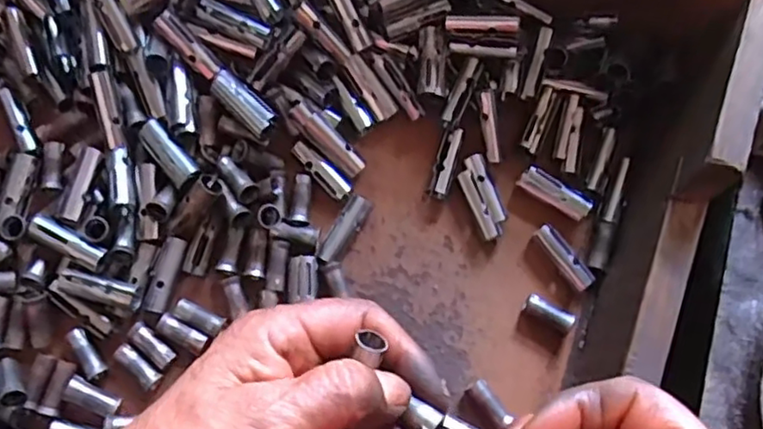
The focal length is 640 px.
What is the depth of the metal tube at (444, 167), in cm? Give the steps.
Endpoints: (456, 127), (437, 198)
Real size ≈ 3.8 cm
Apparent size = √((456 − 437)² + (198 − 127)²) = 73 px
Depth = focal length × real size / apparent size = 640 × 3.8 / 73 = 33.3 cm
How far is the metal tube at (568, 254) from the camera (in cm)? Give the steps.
Endpoints: (539, 227), (588, 287)
Real size ≈ 3.9 cm
Apparent size = √((588 − 539)² + (287 − 227)²) = 77 px
Depth = focal length × real size / apparent size = 640 × 3.9 / 77 = 32.4 cm
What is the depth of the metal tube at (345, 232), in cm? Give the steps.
Endpoints: (364, 197), (324, 263)
Real size ≈ 3.9 cm
Apparent size = √((364 − 324)² + (263 − 197)²) = 77 px
Depth = focal length × real size / apparent size = 640 × 3.9 / 77 = 32.4 cm
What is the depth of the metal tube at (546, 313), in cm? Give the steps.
Endpoints: (525, 300), (573, 326)
Real size ≈ 2.7 cm
Apparent size = √((573 − 525)² + (326 − 300)²) = 55 px
Depth = focal length × real size / apparent size = 640 × 2.7 / 55 = 31.4 cm
